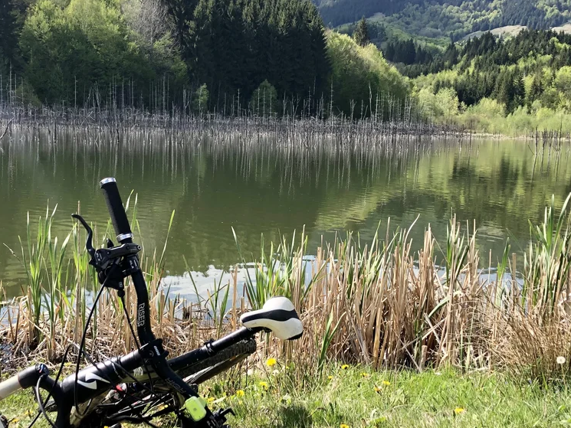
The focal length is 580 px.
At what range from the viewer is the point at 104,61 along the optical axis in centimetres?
5092

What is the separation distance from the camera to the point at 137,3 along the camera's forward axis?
5635 cm

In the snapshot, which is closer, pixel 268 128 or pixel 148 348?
pixel 148 348

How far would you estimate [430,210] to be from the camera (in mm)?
15091

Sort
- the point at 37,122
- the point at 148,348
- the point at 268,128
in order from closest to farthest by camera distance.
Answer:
1. the point at 148,348
2. the point at 37,122
3. the point at 268,128

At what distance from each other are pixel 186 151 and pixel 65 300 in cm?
2445

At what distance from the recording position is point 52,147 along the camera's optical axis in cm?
2657

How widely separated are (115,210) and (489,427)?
7.50 feet

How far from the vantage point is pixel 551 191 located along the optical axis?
1956 cm

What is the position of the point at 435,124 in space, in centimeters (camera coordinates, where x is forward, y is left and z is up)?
(6060, -1556, 932)

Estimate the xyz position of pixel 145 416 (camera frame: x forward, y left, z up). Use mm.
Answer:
(2355, 582, -841)

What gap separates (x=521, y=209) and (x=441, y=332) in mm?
12192

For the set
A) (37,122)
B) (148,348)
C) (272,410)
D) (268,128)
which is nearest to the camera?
(148,348)

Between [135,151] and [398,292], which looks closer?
[398,292]

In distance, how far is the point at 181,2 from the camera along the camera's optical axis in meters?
59.3

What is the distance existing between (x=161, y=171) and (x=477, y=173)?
530 inches

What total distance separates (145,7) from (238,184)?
46.0m

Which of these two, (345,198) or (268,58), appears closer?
(345,198)

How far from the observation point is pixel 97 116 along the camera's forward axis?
3683 centimetres

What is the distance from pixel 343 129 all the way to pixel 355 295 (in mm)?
37403

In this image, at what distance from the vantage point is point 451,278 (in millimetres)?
4858

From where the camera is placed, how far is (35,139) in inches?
1197

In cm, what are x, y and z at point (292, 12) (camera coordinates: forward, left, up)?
(6318, -72, 2206)
